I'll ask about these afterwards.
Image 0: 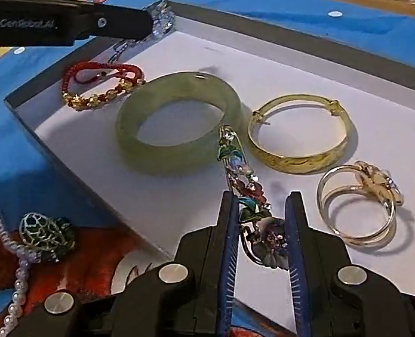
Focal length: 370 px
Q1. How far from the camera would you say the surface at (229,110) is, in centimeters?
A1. The camera is separated from the surface at (229,110) by 21.1 cm.

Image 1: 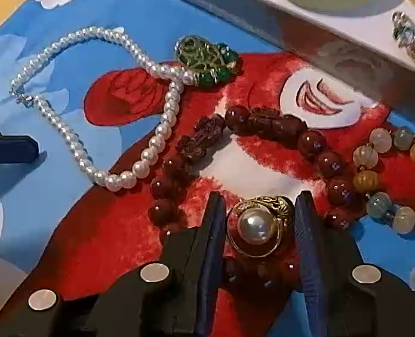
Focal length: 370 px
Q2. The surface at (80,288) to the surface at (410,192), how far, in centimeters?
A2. The surface at (80,288) and the surface at (410,192) sit about 13.9 cm from each other.

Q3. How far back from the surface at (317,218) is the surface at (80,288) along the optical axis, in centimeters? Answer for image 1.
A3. Relative to the surface at (317,218), the surface at (80,288) is further back by 4.1 cm.

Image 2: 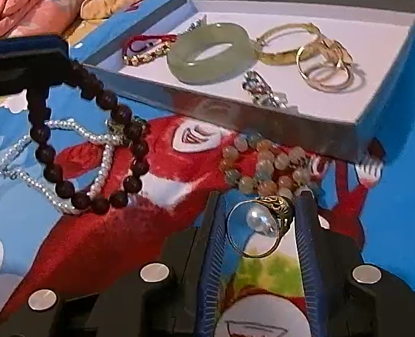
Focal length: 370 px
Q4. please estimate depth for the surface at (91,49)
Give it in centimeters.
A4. From the lens, the surface at (91,49) is about 45.5 cm away.

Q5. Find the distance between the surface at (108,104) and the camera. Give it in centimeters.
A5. In camera coordinates, the surface at (108,104) has a depth of 17.6 cm.

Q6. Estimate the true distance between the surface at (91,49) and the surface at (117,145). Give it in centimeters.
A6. As the crow flies, the surface at (91,49) to the surface at (117,145) is 23.3 cm.

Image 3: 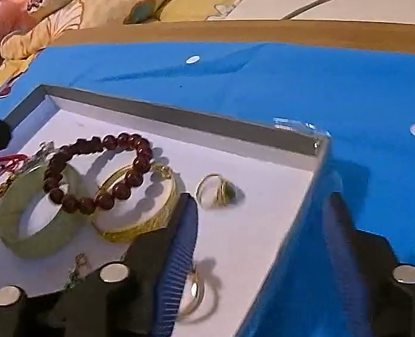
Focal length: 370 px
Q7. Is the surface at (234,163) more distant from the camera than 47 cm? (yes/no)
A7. no

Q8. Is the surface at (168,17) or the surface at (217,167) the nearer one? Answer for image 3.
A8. Comparing the surface at (168,17) and the surface at (217,167), the smaller distance from the camera belongs to the surface at (217,167).

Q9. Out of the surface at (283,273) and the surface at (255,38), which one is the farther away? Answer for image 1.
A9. For the surface at (283,273) versus the surface at (255,38), the deeper object is the surface at (255,38).

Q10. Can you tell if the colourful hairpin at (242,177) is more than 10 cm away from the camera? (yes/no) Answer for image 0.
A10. yes

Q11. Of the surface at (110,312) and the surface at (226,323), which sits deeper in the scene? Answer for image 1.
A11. Ranking the surface at (110,312) and the surface at (226,323) by depth, the farther comes out as the surface at (226,323).

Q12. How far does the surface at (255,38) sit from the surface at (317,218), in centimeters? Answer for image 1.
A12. A string stretched from the surface at (317,218) to the surface at (255,38) would measure 12.6 cm.

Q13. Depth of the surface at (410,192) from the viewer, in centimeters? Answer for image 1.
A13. The surface at (410,192) has a depth from the camera of 12.5 cm.

